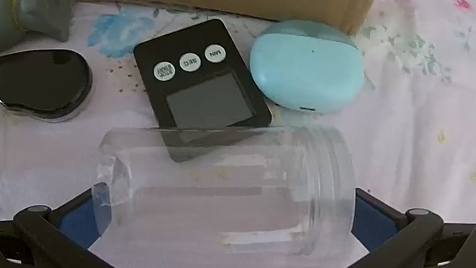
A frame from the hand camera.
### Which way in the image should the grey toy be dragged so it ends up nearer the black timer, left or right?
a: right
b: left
a

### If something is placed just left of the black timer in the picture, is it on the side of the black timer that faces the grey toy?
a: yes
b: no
a

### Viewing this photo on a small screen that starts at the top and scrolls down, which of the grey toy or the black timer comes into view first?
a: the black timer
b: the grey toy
b

